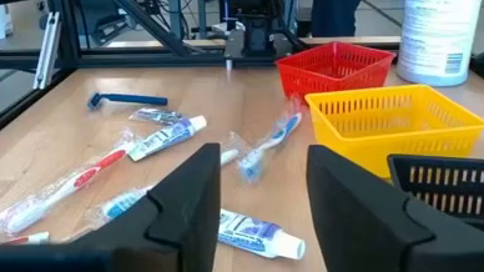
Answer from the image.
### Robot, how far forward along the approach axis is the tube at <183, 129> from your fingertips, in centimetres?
35.0 centimetres.

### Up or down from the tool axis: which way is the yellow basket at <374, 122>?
Down.

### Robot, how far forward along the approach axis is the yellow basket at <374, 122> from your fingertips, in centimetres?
33.3 centimetres.

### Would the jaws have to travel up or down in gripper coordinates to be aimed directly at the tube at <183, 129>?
Down.

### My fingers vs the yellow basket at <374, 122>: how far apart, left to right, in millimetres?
157 millimetres right.

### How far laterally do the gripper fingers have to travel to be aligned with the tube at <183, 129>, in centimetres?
6.7 centimetres left.

